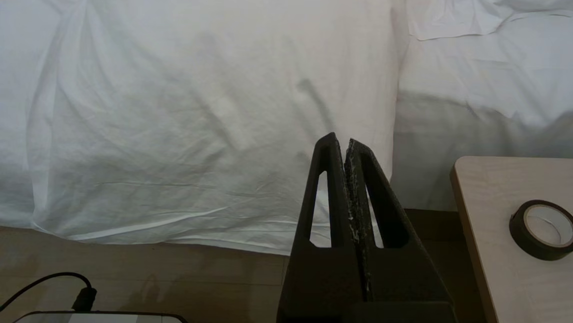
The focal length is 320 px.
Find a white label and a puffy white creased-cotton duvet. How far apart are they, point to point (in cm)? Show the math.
White label: pixel (83, 321), depth ≈ 50.2 cm
Puffy white creased-cotton duvet: pixel (178, 83), depth ≈ 30.5 cm
Gap in the image plane ≈ 40.0 cm
Depth gap = 50.2 − 30.5 = 19.7 cm
Distance = √(gap in the image plane² + depth gap²) = √(40.0² + 19.7²) = 44.6 cm
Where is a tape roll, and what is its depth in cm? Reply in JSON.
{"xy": [543, 210], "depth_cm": 30.9}
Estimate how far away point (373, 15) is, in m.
0.319
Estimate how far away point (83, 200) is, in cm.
35.6
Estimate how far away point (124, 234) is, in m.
0.391
